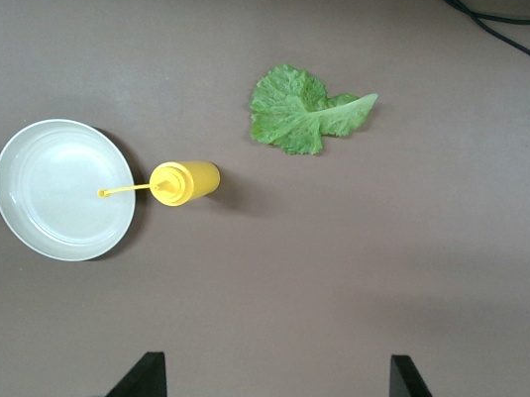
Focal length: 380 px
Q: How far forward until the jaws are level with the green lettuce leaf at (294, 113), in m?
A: 0.37 meters
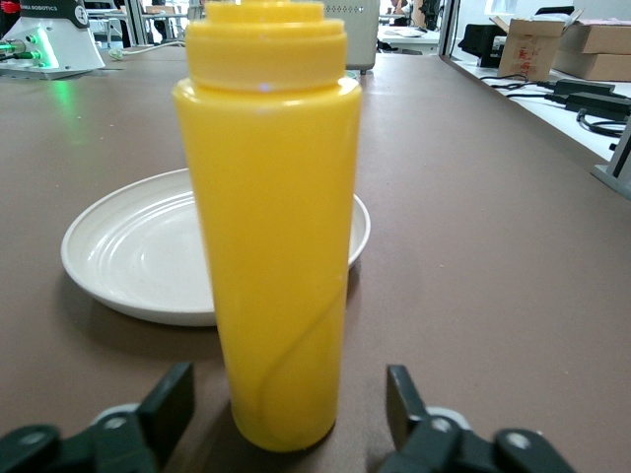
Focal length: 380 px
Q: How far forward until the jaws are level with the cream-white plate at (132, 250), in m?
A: 0.10 meters
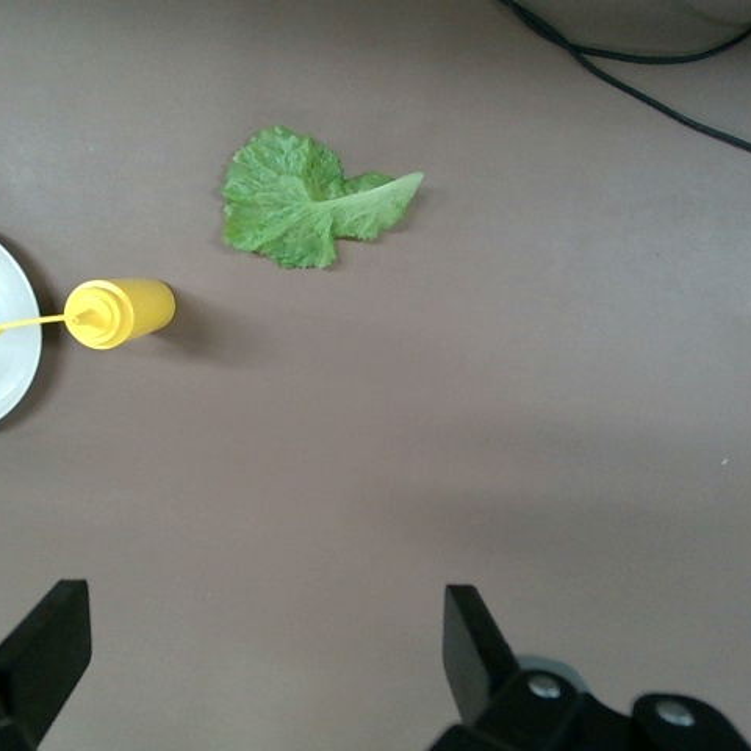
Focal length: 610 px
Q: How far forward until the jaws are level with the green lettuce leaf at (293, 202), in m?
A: 0.38 meters
